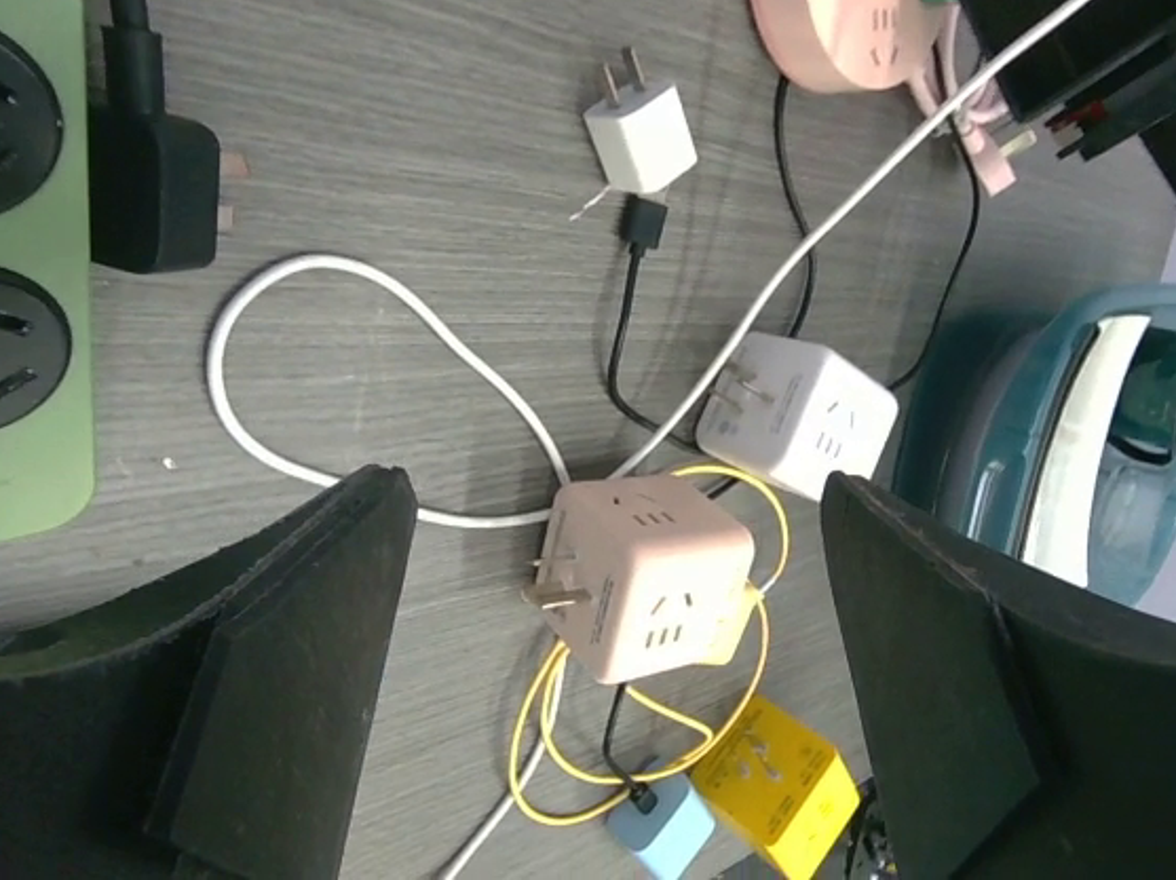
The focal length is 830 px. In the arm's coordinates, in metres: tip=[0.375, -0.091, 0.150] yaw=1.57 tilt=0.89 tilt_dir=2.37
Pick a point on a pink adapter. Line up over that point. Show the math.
Pink adapter: at (845, 24)
Where the gripper would land: (321, 341)
Error right in the picture ≈ 0.199 m
Error up in the picture ≈ 0.101 m
Picture right, in the arm's axes = (cos(yaw), sin(yaw)) = (cos(1.57), sin(1.57)) = (0.001, 1.000)
Picture up, in the arm's axes = (-sin(yaw), cos(yaw)) = (-1.000, 0.001)
Move = error right × picture right + error up × picture up = 0.199 × (0.001, 1.000) + 0.101 × (-1.000, 0.001) = (-0.101, 0.199) m
New position = tip + move = (0.375, -0.091) + (-0.101, 0.199) = (0.274, 0.108) m
Length of the move = √((-0.101)² + 0.199²) = 0.223 m
Lined up before moving (within 0.02 m)? 0.223 ≥ 0.02, so no
